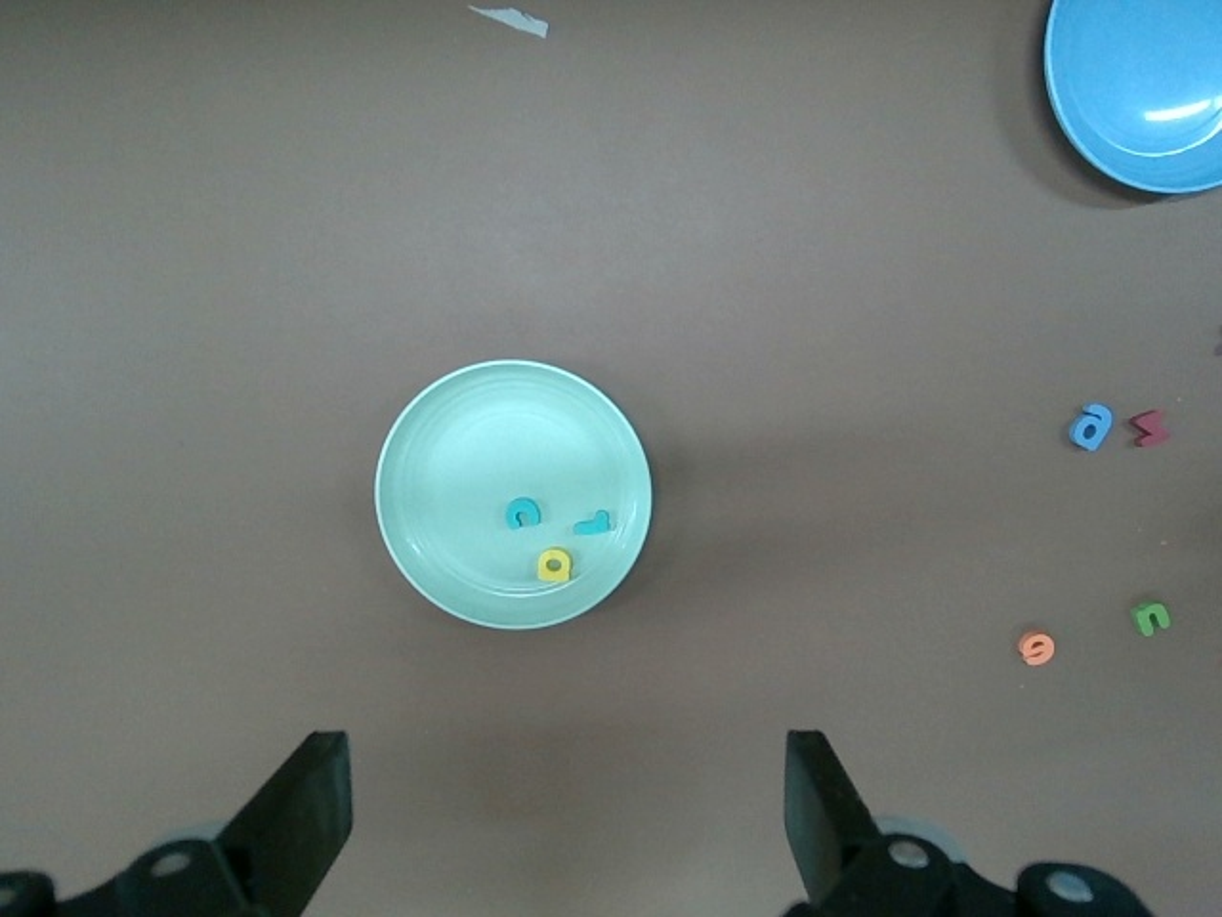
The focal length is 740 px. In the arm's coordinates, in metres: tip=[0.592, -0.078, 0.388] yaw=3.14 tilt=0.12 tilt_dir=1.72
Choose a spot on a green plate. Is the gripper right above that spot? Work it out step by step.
Green plate: at (449, 478)
Where the gripper would land: (593, 442)
Error right in the image ≈ -0.107 m
Error up in the image ≈ -0.025 m
Image right, in the arm's axes = (cos(yaw), sin(yaw)) = (cos(3.14), sin(3.14)) = (-1.000, 0.002)
Image up, in the arm's axes = (-sin(yaw), cos(yaw)) = (-0.002, -1.000)
Move = error right × image right + error up × image up = -0.107 × (-1.000, 0.002) + (-0.025) × (-0.002, -1.000) = (0.107, 0.025) m
New position = tip + move = (0.592, -0.078) + (0.107, 0.025) = (0.699, -0.053) m
Length of the move = √(0.107² + 0.025²) = 0.110 m
Lined up (within 0.02 m)? 0.110 ≥ 0.02, so no
